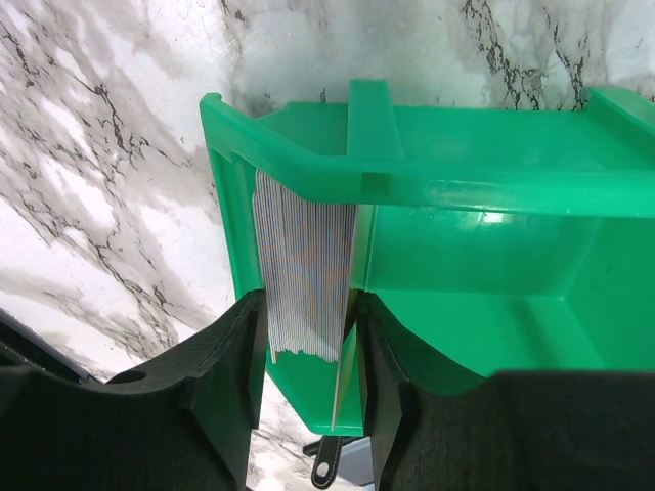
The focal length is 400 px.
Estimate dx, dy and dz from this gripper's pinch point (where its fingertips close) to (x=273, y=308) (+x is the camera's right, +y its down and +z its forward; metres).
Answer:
(-0.014, 0.002, -0.004)

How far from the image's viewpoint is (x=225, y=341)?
0.305 feet

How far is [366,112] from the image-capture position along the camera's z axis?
5.09 inches

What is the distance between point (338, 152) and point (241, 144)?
2.9cm

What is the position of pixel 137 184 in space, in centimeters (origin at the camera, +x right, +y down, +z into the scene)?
(-9.1, -3.1, 18.7)

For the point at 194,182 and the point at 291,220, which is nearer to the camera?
the point at 291,220

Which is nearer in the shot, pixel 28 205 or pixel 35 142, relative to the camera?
pixel 35 142

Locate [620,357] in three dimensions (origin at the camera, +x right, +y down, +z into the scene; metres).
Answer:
(0.119, 0.044, 0.163)

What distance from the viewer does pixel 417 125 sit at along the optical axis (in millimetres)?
144

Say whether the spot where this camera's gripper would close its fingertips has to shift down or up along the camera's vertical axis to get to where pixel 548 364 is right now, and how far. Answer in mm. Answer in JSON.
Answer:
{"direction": "down", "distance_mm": 33}

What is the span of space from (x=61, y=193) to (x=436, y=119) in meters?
0.177

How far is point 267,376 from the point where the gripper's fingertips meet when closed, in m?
0.150

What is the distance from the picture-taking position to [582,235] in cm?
18.4

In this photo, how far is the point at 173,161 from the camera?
0.179 m

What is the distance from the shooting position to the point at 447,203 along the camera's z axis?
9.6cm

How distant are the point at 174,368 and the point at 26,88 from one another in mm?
155

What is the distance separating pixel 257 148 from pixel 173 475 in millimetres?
79

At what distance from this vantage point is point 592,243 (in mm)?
186

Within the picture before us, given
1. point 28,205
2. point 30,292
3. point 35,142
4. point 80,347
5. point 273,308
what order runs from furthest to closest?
point 80,347, point 30,292, point 28,205, point 35,142, point 273,308

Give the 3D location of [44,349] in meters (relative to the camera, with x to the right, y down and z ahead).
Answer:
(-0.197, 0.068, 0.272)

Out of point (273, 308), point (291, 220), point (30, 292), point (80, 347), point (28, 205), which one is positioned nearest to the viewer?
point (291, 220)

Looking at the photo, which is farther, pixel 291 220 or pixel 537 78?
pixel 537 78

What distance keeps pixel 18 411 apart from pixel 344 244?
0.093 metres

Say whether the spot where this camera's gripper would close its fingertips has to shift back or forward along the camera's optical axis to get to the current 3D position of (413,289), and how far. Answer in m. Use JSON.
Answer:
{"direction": "forward", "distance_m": 0.064}

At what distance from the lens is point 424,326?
0.648ft

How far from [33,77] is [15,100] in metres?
0.015

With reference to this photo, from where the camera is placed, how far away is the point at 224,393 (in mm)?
84
